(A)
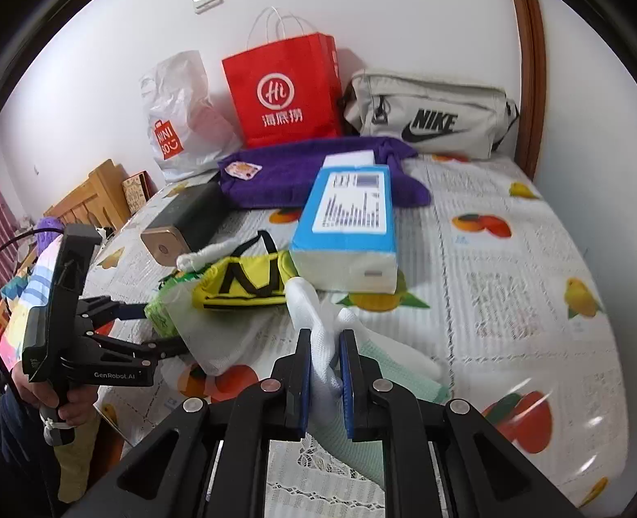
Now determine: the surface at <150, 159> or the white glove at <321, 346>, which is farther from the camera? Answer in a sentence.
The surface at <150, 159> is deeper.
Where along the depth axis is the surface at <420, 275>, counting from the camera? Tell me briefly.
Approximately 9.2 in.
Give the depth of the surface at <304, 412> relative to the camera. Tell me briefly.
Estimated at 2.6 in.
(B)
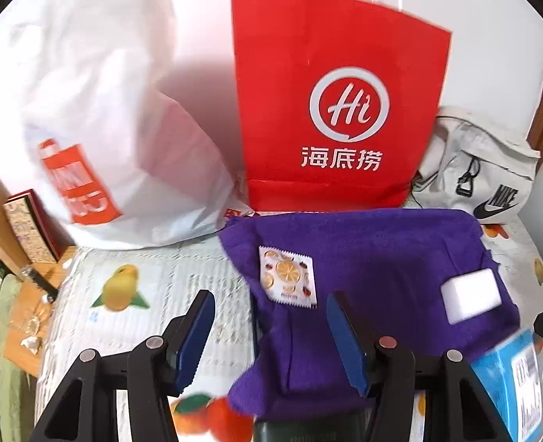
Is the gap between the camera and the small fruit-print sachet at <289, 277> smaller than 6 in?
Nope
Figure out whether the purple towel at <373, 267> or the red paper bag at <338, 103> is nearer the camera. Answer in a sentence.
Pretty sure it's the red paper bag.
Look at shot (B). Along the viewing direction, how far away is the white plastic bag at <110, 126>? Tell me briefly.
Around 5.6 in.
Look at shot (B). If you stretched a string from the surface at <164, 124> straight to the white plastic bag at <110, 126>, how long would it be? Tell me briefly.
Roughly 2.0 in.
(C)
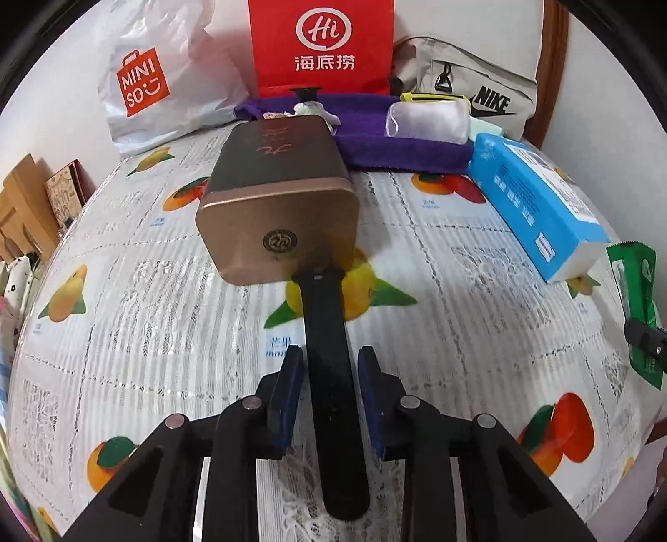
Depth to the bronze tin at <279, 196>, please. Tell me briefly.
4.2 in, roughly.
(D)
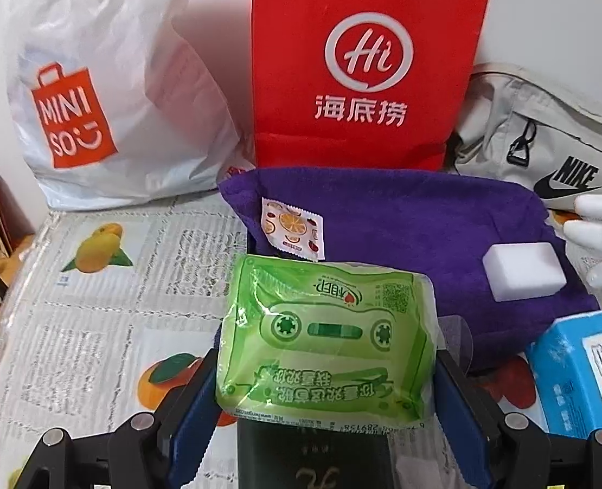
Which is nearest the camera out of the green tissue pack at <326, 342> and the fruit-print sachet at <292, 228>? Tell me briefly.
Looks like the green tissue pack.
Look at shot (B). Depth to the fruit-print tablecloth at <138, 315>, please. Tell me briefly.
Maybe 8.7 in.
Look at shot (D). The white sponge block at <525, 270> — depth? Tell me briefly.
Close to 10.2 in.
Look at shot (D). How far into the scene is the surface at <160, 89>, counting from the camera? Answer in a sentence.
The depth is 9.3 in.
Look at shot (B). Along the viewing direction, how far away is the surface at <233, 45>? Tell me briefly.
Somewhere near 7.0 in.
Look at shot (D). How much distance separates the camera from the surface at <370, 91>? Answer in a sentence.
Its depth is about 12.2 in.
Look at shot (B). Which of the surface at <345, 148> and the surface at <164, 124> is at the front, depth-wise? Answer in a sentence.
The closer one is the surface at <164, 124>.
